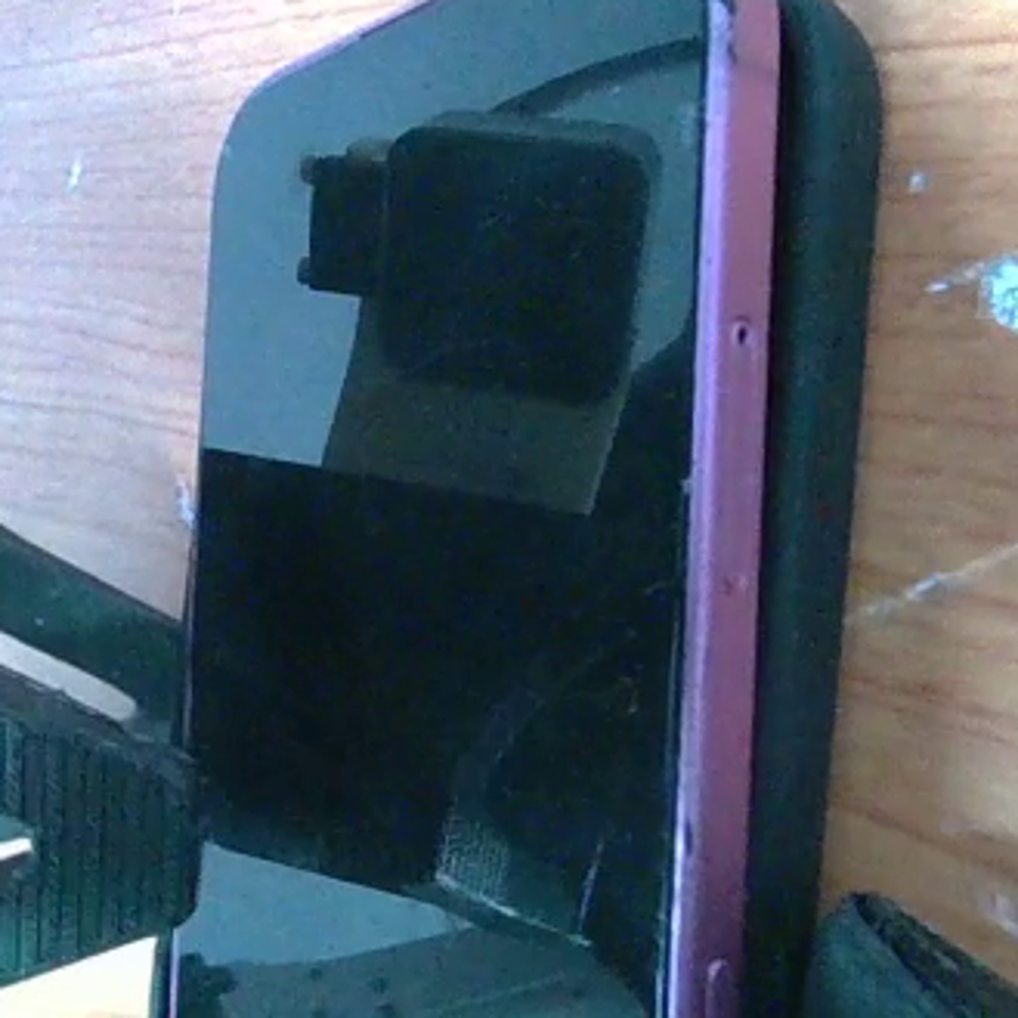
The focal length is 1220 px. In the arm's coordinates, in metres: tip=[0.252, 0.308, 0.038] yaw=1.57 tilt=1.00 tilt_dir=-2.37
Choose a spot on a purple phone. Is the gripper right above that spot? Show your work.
Purple phone: pixel (447, 988)
Spot straight below the gripper: (492, 909)
Gap right in the picture ≈ -0.007 m
Gap up in the picture ≈ -0.007 m
Picture right, in the arm's axes = (cos(yaw), sin(yaw)) = (cos(1.57), sin(1.57)) = (0.001, 1.000)
Picture up, in the arm's axes = (-sin(yaw), cos(yaw)) = (-1.000, 0.001)
Move = gap right * picture right + gap up * picture up = -0.007 * (0.001, 1.000) + (-0.007) * (-1.000, 0.001) = (0.007, -0.007) m
Goal = tip + move = (0.252, 0.308) + (0.007, -0.007) = (0.259, 0.301) m
Distance to move = sqrt(0.007^2 + (-0.007)^2) = 0.010 m
Lined up (within 0.02 m)? 0.010 < 0.02, so yes
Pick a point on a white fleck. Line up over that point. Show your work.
White fleck: pixel (1004, 911)
Spot straight below the gripper: (492, 909)
Gap right in the picture ≈ 0.037 m
Gap up in the picture ≈ 0.003 m
Picture right, in the arm's axes = (cos(yaw), sin(yaw)) = (cos(1.57), sin(1.57)) = (0.001, 1.000)
Picture up, in the arm's axes = (-sin(yaw), cos(yaw)) = (-1.000, 0.001)
Move = gap right * picture right + gap up * picture up = 0.037 * (0.001, 1.000) + 0.003 * (-1.000, 0.001) = (-0.003, 0.037) m
Goal = tip + move = (0.252, 0.308) + (-0.003, 0.037) = (0.249, 0.345) m
Distance to move = sqrt((-0.003)^2 + 0.037^2) = 0.037 m
Lined up before moving (within 0.02 m)? 0.037 >= 0.02, so no
